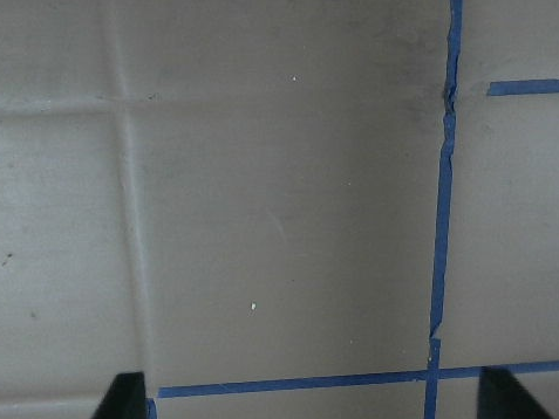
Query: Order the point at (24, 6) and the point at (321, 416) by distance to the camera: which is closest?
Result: The point at (24, 6)
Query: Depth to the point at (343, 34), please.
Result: About 15 in
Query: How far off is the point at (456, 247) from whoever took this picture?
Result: About 17 in
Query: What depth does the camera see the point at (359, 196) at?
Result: About 16 in
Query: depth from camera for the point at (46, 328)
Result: About 17 in
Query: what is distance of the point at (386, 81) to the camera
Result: About 15 in
